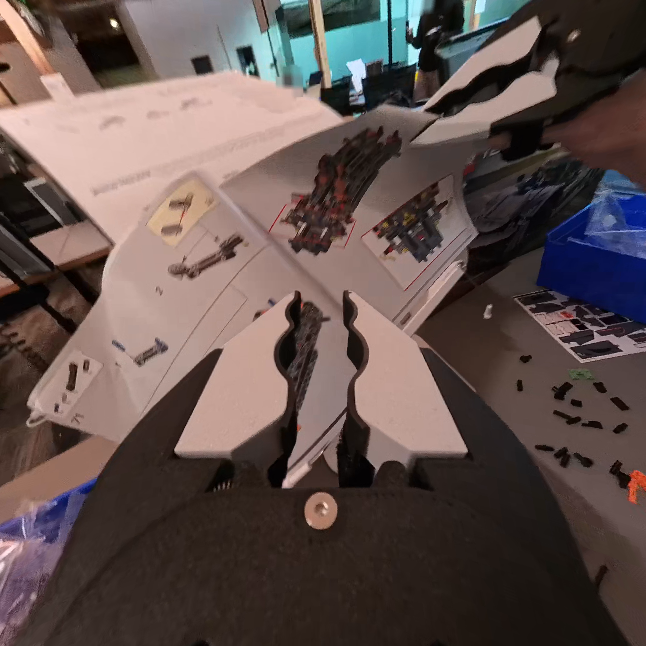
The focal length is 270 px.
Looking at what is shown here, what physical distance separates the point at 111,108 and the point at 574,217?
0.68m

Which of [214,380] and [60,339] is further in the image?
[60,339]

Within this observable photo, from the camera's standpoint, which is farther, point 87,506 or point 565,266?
point 565,266

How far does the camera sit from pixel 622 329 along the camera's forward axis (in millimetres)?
405

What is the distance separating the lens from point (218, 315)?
18.5cm

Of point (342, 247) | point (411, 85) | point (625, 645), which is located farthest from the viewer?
point (411, 85)

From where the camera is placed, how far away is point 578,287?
0.45 meters

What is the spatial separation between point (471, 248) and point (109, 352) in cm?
56.0

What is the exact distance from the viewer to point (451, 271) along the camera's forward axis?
0.30m

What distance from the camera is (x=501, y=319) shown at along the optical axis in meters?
0.47

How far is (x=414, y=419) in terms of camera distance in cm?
7.0

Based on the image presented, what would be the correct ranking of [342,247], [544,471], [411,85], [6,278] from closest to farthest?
[342,247] → [544,471] → [6,278] → [411,85]

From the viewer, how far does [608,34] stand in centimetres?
17.7

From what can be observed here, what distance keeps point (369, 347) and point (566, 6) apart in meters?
0.29

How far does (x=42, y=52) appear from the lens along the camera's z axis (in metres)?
3.88

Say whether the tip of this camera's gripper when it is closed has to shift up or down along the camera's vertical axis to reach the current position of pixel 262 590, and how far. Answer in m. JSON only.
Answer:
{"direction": "down", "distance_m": 0.055}

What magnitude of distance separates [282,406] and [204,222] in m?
0.16

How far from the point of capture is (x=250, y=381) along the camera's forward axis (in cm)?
8.1

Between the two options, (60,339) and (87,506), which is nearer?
(87,506)

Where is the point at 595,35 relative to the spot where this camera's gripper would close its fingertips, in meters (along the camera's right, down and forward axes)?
(0.180, -0.175, 0.028)

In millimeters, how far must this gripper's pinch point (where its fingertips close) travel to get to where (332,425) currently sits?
94

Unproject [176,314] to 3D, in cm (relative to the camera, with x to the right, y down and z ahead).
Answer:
(-10.0, -0.6, 18.6)

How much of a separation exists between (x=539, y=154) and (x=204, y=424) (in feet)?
2.00

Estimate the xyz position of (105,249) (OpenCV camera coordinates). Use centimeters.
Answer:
(-96.6, -32.5, 120.3)

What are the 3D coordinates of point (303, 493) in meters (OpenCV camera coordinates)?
(-0.004, 0.033, 0.052)

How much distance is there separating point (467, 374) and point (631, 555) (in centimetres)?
21.5

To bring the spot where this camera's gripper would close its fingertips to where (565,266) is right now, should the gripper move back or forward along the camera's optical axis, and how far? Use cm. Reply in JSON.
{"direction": "forward", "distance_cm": 29.8}
